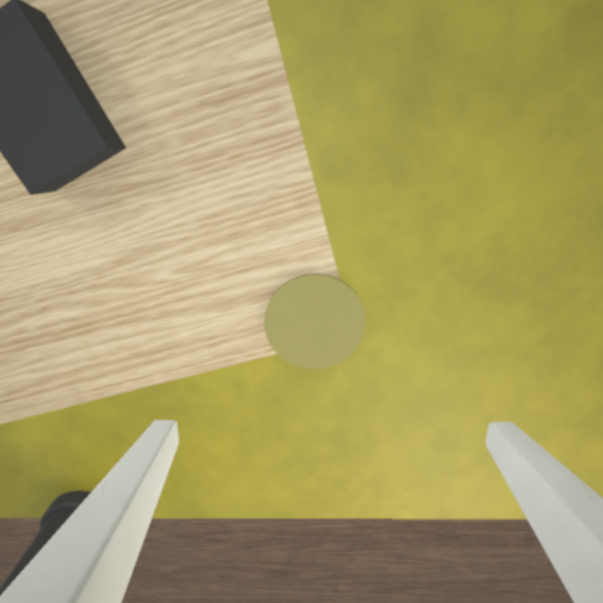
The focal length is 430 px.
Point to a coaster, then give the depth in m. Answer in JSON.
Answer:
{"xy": [315, 321], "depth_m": 0.400}

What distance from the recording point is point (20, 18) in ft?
0.96

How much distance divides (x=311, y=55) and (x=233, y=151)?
93 mm

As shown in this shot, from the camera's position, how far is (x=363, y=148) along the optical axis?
356mm

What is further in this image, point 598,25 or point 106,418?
point 106,418

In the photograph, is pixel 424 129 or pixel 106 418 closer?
pixel 424 129

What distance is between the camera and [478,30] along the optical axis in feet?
1.08

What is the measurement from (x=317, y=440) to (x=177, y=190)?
0.928 ft

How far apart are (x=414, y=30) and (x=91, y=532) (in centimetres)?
37.3

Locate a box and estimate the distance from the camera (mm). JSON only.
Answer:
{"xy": [30, 97], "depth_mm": 309}

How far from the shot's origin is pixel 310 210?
37.2cm

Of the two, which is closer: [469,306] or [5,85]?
[5,85]

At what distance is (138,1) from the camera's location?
0.32 metres

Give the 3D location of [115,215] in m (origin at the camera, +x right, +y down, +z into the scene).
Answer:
(-0.163, -0.075, 0.372)

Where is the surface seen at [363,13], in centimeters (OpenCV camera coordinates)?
(4.6, -21.4, 32.6)

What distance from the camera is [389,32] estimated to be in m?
0.33

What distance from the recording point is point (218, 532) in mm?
1545

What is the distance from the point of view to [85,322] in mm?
404

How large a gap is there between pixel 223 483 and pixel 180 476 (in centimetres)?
4.7
